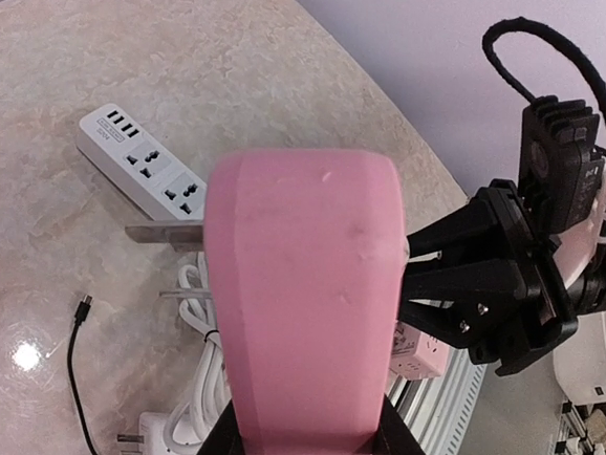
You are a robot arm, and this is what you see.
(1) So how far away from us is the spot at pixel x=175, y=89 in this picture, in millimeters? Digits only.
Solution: 408
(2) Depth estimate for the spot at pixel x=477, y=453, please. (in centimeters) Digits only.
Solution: 45.6
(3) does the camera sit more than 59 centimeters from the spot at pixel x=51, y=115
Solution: no
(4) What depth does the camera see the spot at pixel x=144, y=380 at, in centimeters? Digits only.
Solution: 27.4
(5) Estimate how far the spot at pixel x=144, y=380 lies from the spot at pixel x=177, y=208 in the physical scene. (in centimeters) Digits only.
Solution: 15.1
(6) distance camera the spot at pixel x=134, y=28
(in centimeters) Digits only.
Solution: 40.6
